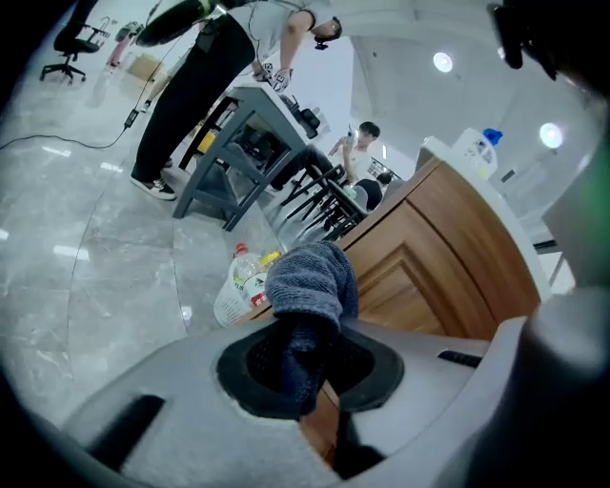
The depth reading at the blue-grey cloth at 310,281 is 9 cm.
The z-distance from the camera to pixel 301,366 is 9 cm.
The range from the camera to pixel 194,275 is 55 cm.
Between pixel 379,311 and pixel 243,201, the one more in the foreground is pixel 379,311.
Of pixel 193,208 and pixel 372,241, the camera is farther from pixel 193,208.
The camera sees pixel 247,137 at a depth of 101 cm.
